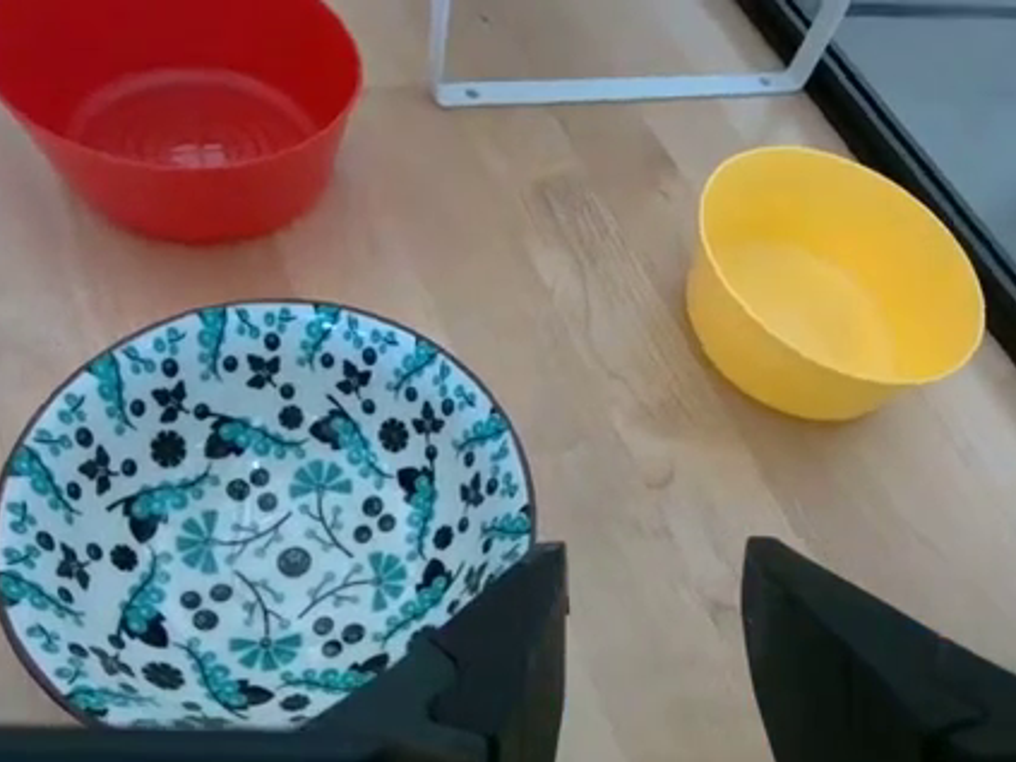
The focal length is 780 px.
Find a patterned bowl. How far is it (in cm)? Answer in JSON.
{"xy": [263, 501], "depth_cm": 22.7}
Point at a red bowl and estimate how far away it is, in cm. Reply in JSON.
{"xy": [181, 97], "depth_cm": 31.4}
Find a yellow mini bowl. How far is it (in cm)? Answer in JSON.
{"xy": [834, 287], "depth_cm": 34.8}
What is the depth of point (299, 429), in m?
0.231
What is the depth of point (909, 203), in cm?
32.3
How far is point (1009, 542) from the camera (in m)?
0.304
